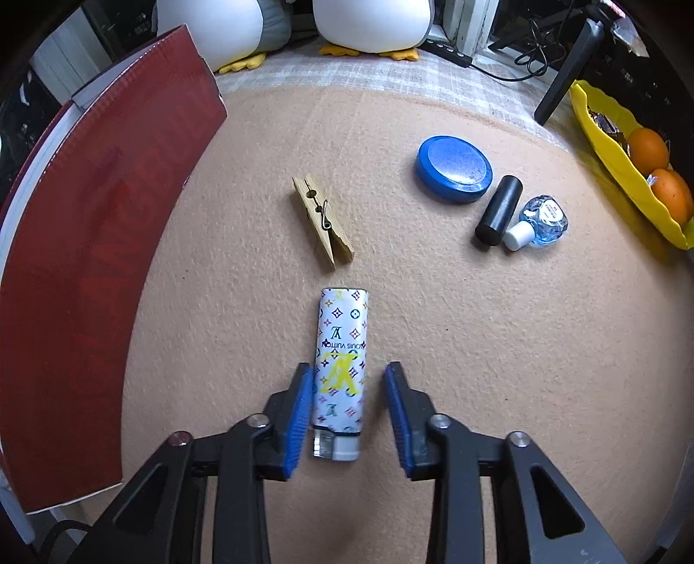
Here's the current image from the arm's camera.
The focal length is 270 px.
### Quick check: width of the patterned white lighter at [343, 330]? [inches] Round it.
1

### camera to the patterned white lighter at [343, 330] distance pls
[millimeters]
121

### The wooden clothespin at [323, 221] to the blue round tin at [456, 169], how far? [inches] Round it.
3

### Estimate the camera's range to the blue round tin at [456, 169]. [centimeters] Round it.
14

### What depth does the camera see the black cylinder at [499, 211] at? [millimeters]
130

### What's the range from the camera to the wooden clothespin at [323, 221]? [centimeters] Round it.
13

